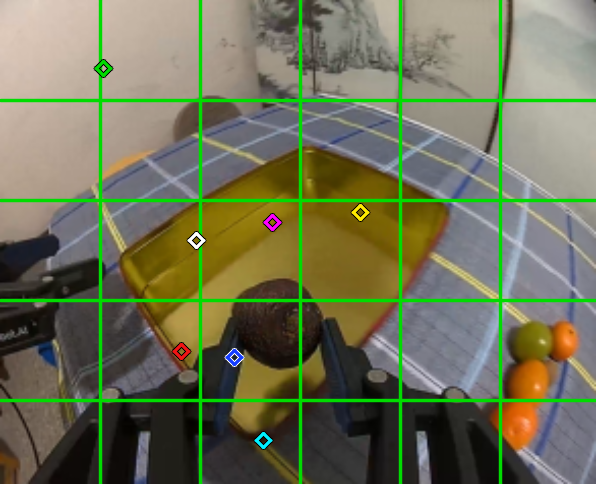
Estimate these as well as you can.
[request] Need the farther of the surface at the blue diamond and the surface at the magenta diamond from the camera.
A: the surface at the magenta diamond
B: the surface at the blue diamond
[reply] A
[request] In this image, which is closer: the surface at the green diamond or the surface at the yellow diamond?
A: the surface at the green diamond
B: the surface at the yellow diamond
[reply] B
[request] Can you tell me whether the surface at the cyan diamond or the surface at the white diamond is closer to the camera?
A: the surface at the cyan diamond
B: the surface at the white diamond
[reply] A
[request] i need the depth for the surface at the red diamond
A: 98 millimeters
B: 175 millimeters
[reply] B
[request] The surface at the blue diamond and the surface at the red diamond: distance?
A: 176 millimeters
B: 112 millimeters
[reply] B
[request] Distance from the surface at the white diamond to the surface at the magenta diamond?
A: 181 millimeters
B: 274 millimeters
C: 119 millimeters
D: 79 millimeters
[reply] D
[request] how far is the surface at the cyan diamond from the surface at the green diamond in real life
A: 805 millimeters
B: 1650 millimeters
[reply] B
